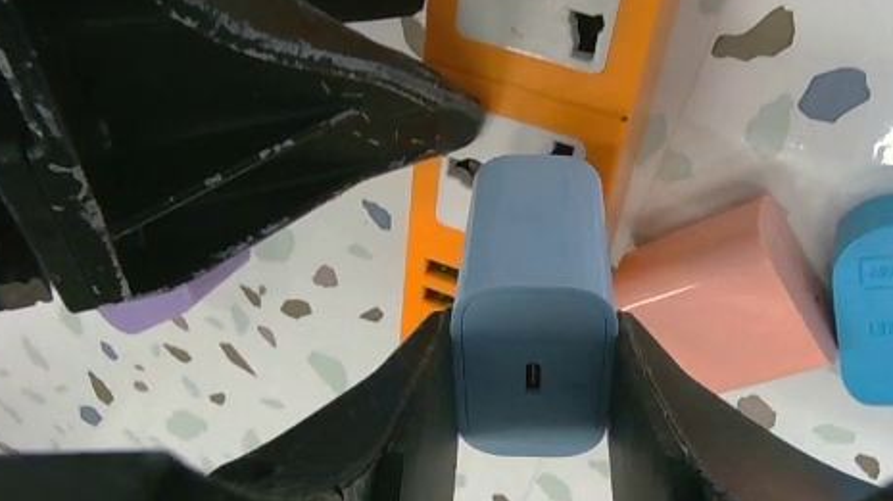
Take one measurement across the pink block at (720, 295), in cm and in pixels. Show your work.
Real size ≈ 4.3 cm
Edge pixels: (692, 225), (755, 383)
Size in the image = √((755 − 692)² + (383 − 225)²) = 170 px
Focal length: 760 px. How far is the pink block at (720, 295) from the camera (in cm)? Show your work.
Distance = focal length × real size / size in the image = 760 × 4.3 / 170 = 19.2 cm
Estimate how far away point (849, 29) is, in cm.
16.5
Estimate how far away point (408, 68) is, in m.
0.14
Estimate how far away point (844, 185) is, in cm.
18.3
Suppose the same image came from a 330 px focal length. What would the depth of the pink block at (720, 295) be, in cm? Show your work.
Distance = focal length × real size / size in the image = 330 × 4.3 / 170 = 8.3 cm
